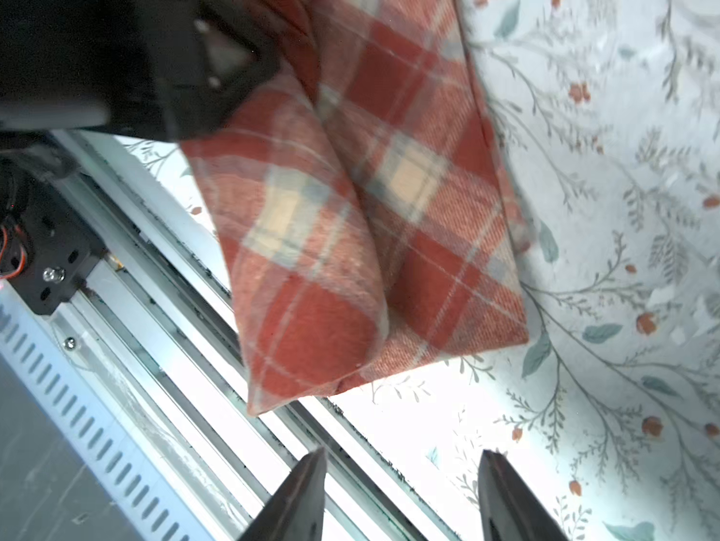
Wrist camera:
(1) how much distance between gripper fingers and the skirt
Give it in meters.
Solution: 0.109 m.
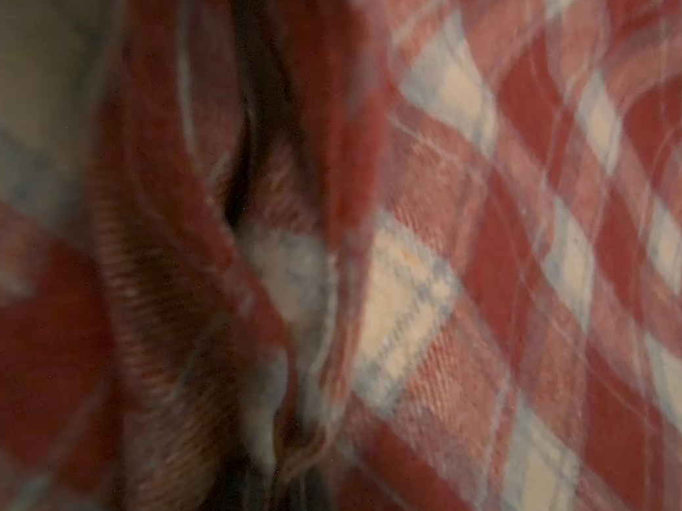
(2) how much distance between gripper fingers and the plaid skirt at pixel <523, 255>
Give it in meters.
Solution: 0.122 m.
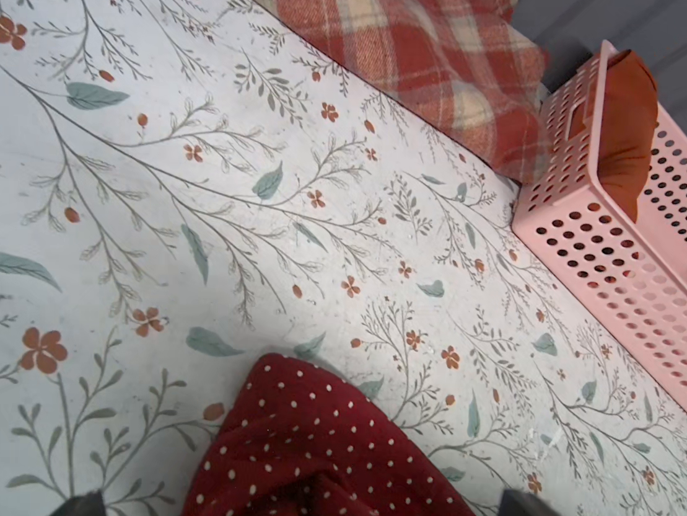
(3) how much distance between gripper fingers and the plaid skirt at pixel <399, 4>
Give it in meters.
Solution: 0.395 m.
